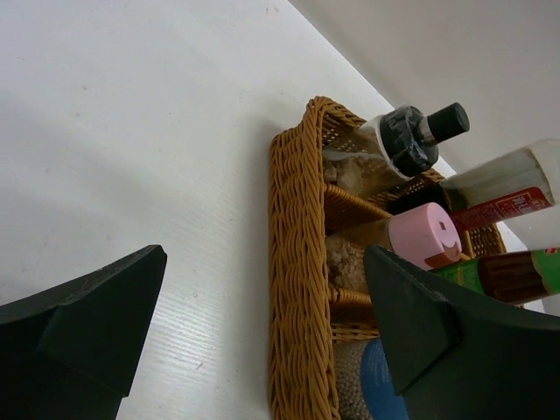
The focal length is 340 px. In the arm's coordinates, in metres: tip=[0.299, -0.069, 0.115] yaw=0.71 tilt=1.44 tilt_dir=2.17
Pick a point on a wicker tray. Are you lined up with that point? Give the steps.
Wicker tray: at (316, 314)
Spot straight below the gripper: (163, 302)
Gap right in the image ≈ 0.076 m
Gap up in the image ≈ -0.006 m
Image right, in the arm's axes = (cos(yaw), sin(yaw)) = (cos(0.71), sin(0.71)) = (0.758, 0.652)
Image up, in the arm's axes = (-sin(yaw), cos(yaw)) = (-0.652, 0.758)
Move = gap right · image right + gap up · image up = 0.076 · (0.758, 0.652) + (-0.006) · (-0.652, 0.758) = (0.062, 0.045) m
Goal = tip + move = (0.299, -0.069) + (0.062, 0.045) = (0.361, -0.024) m
Distance to move = √(0.062² + 0.045²) = 0.077 m
Lined up (within 0.02 m)? 0.077 ≥ 0.02, so no
